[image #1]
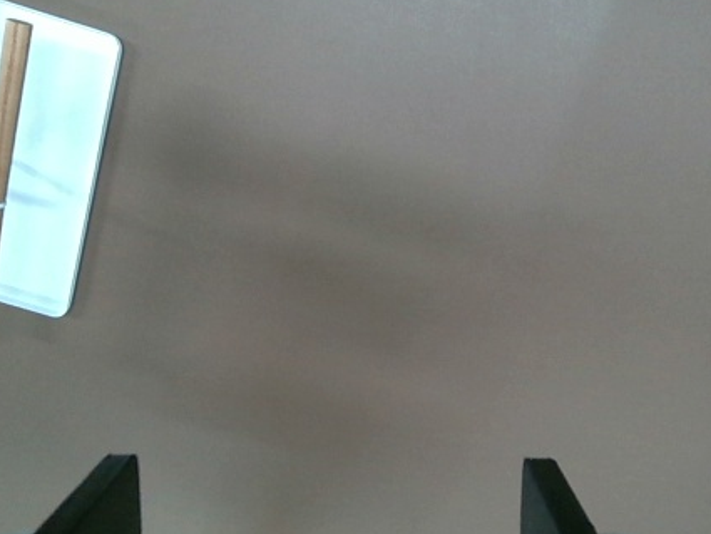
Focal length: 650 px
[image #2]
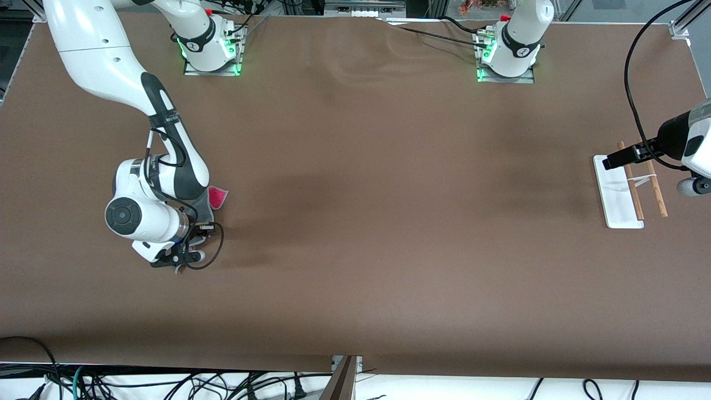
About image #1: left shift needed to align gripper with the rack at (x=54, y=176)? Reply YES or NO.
YES.
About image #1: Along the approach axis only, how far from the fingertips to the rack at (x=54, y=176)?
About 0.353 m.
